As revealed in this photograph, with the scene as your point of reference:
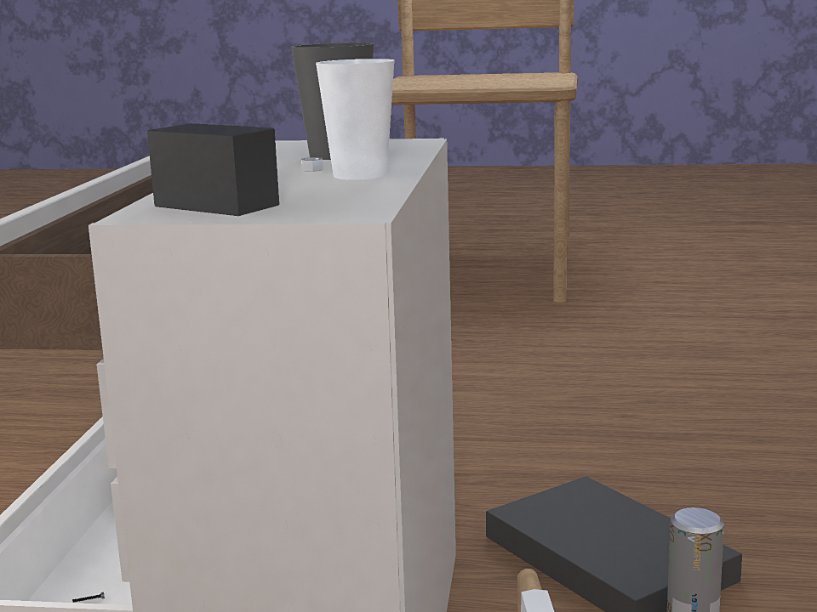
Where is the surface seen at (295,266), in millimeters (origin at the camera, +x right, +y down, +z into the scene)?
(-80, -28, 773)

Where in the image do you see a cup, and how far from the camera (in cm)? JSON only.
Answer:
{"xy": [357, 115], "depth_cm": 91.9}

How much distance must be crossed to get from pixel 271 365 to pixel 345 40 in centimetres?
353.2

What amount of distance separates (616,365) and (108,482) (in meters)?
1.022

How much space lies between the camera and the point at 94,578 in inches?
42.38

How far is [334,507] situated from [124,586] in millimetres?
345

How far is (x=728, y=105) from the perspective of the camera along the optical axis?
4013mm

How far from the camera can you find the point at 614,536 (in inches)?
50.20

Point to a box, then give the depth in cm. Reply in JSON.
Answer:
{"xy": [596, 544], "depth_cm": 125.9}

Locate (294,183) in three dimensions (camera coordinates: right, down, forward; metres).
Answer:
(-0.098, -0.106, 0.934)

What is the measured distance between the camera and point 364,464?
81.0cm

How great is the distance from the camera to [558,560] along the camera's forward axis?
1241mm

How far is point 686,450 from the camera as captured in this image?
5.219ft

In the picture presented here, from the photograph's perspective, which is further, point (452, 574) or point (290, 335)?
point (452, 574)

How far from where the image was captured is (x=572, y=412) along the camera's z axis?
174.7 cm

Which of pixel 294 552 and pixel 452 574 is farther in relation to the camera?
pixel 452 574

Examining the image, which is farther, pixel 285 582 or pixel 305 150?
pixel 305 150

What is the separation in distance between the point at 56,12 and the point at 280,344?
12.905 ft

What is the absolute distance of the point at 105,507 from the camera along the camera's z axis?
122.2 cm
